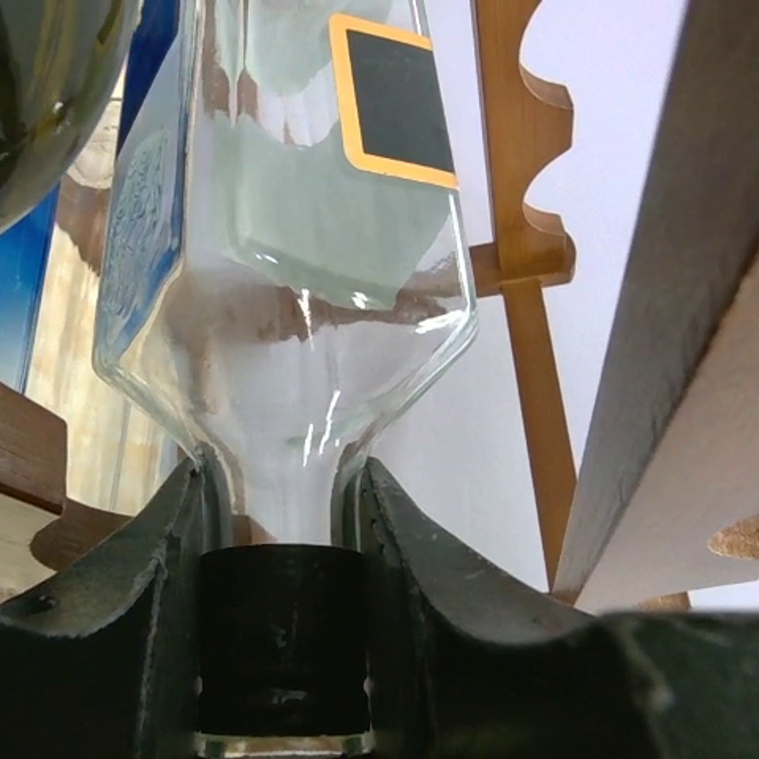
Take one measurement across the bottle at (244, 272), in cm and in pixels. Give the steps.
Physical span ≈ 7.0 cm
Opposite edges: (103, 272), (470, 272)
Apparent span = 470 − 103 = 367 px
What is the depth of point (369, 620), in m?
0.106
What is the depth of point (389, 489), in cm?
11.8
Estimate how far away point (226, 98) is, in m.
0.128
